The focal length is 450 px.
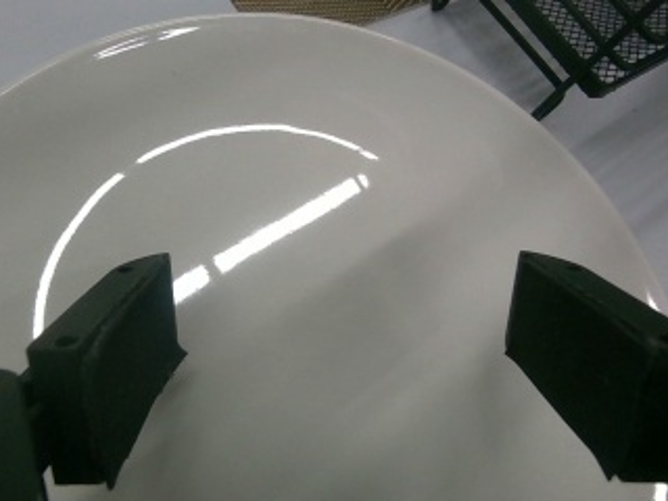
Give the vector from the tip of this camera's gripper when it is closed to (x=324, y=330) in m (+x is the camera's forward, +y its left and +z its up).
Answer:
(0.018, 0.003, -0.016)

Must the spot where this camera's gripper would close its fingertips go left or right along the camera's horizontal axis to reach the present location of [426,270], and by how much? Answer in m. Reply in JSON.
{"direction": "right", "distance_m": 0.028}

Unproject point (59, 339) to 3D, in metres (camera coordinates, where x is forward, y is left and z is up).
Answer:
(0.061, 0.039, -0.013)

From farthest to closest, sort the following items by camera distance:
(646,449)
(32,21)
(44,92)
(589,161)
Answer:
1. (589,161)
2. (32,21)
3. (44,92)
4. (646,449)

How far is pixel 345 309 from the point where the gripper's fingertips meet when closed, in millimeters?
24

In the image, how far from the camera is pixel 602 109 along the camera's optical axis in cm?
19.5

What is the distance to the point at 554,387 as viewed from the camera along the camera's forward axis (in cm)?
8.7

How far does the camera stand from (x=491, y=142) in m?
0.151

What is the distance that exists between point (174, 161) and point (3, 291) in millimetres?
58

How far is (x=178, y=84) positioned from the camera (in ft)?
0.434

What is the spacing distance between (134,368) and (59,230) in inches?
2.58

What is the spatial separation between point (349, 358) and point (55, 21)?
5.88 inches

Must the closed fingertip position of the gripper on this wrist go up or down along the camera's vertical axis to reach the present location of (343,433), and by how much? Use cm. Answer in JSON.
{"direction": "down", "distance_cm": 4.2}

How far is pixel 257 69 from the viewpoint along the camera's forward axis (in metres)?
0.140

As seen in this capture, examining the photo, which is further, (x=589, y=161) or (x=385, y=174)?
(x=589, y=161)

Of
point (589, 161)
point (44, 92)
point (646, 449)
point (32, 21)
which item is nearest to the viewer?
point (646, 449)

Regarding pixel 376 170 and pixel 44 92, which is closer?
pixel 44 92

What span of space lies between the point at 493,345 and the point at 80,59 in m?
0.145

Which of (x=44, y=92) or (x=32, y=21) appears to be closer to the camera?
(x=44, y=92)

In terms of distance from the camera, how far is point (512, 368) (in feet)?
0.458

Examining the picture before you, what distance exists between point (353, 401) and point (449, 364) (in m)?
0.032

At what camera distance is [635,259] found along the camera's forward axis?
0.459 feet

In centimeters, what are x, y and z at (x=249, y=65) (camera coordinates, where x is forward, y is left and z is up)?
(13.9, 2.6, 5.7)

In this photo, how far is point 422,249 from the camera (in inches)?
5.78

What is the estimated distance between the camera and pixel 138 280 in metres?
0.078

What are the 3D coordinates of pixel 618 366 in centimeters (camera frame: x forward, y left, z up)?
(7.2, -4.3, -1.8)

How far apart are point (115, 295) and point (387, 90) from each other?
111 millimetres
